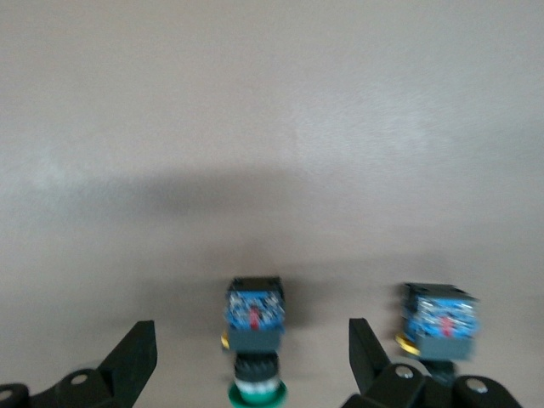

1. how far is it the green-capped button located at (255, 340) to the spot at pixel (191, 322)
The Euclidean distance from the green-capped button located at (255, 340) to the spot at pixel (191, 322) measures 5.8cm.
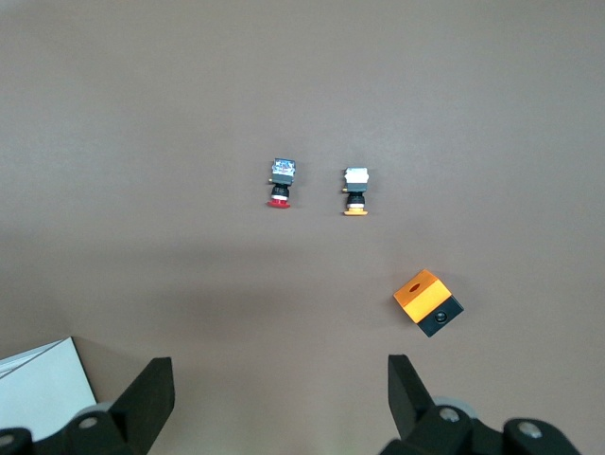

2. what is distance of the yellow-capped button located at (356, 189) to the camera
The yellow-capped button located at (356, 189) is at a depth of 60.0cm.
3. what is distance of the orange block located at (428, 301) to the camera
Relative to the camera, the orange block located at (428, 301) sits at a depth of 56.6cm.
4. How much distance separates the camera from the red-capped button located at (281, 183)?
The red-capped button located at (281, 183) sits 60.0cm from the camera.
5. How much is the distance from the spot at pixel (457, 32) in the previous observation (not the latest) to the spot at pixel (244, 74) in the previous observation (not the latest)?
The direct distance between the spot at pixel (457, 32) in the previous observation (not the latest) and the spot at pixel (244, 74) in the previous observation (not the latest) works out to 13.3cm.
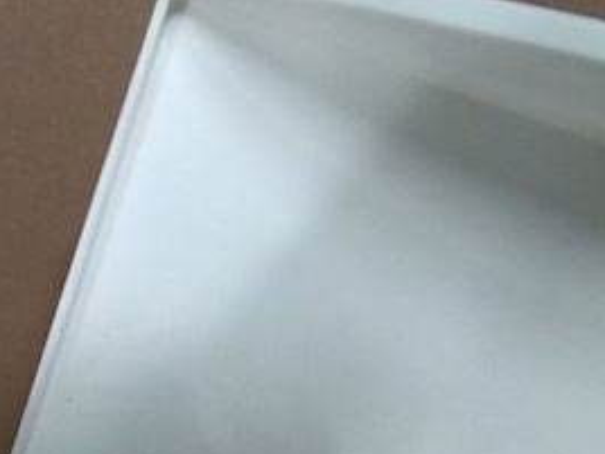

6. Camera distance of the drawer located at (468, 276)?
The photo places the drawer located at (468, 276) at a depth of 20.6cm.
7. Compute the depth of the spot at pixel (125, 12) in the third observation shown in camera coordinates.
In camera coordinates, the spot at pixel (125, 12) in the third observation shown has a depth of 21.8cm.
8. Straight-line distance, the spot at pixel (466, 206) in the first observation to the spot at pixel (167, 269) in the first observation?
Taking depth into account, the spot at pixel (466, 206) in the first observation and the spot at pixel (167, 269) in the first observation are 20.3cm apart.
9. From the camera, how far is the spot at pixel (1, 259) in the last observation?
Along the camera's viewing axis, the spot at pixel (1, 259) in the last observation is 21.9cm out.
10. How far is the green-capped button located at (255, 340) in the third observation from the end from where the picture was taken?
The distance between the lens and the green-capped button located at (255, 340) in the third observation from the end is 19.5cm.
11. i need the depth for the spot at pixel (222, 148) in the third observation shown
The depth of the spot at pixel (222, 148) in the third observation shown is 20.0cm.
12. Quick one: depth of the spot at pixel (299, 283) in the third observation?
The camera sees the spot at pixel (299, 283) in the third observation at a depth of 20.2cm.
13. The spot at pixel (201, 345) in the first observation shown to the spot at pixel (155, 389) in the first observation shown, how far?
The spot at pixel (201, 345) in the first observation shown and the spot at pixel (155, 389) in the first observation shown sit about 4.9cm from each other.
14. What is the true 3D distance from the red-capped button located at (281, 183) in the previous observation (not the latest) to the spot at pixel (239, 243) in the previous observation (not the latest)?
From the red-capped button located at (281, 183) in the previous observation (not the latest) to the spot at pixel (239, 243) in the previous observation (not the latest) it is 13.1cm.
